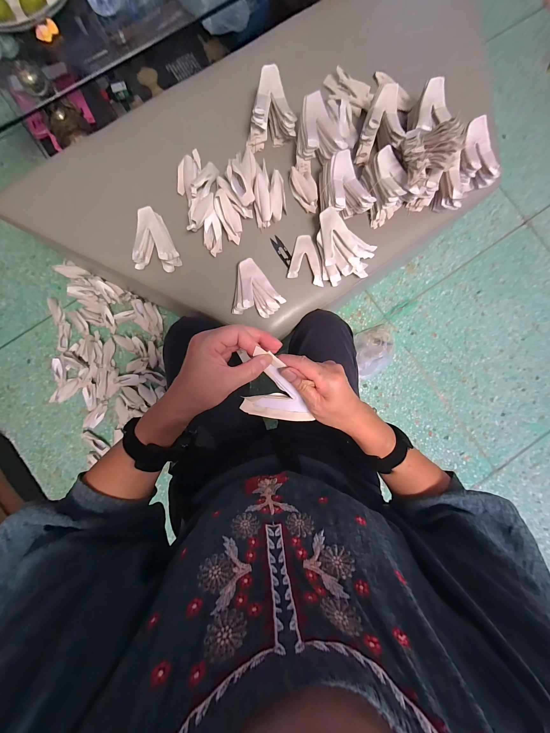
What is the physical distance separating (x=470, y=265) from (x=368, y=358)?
0.606 metres

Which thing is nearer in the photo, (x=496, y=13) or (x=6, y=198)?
(x=6, y=198)

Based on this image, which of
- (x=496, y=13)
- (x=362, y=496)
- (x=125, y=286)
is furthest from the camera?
(x=496, y=13)

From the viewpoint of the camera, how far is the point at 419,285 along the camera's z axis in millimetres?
978

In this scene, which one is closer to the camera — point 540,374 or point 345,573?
point 345,573

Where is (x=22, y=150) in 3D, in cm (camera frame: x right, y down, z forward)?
(-93.4, -79.7, 93.4)

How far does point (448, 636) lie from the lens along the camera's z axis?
7.12 inches

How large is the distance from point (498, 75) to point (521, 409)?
56.11 inches

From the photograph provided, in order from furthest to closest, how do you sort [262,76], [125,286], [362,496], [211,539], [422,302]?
[422,302], [125,286], [262,76], [362,496], [211,539]

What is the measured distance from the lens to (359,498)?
387 millimetres

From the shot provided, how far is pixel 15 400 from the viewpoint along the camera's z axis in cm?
85.9

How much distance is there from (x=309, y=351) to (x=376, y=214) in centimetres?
35.3

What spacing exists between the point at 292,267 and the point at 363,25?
630mm

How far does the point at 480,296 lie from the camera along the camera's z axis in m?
0.991

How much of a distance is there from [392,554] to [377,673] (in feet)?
0.320

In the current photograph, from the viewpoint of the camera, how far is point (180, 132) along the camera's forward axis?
65.5 cm

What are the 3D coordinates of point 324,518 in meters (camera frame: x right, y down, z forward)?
(0.052, 0.162, 0.268)

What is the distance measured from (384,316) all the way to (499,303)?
476 millimetres

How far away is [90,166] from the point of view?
0.586m

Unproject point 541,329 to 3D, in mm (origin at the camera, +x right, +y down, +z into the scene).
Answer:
(1064, -149, 1009)

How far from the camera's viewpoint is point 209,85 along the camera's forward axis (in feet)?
2.132

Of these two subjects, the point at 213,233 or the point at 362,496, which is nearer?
the point at 362,496

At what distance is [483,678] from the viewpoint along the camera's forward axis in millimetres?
160
